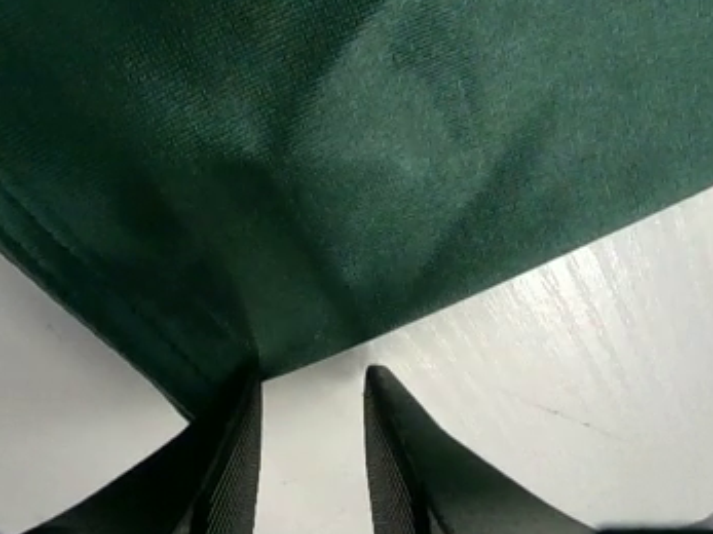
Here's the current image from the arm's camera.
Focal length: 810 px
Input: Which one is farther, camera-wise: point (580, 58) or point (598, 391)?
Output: Point (598, 391).
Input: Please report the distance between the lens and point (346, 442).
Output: 0.173 metres.
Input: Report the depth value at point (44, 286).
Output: 0.117 metres.
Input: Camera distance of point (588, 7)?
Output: 0.114 metres.
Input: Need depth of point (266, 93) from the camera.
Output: 0.110 metres.
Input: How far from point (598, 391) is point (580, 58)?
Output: 0.090 metres.
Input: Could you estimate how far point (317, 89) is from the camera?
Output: 0.111 metres.
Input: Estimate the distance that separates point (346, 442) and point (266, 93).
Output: 0.088 metres.
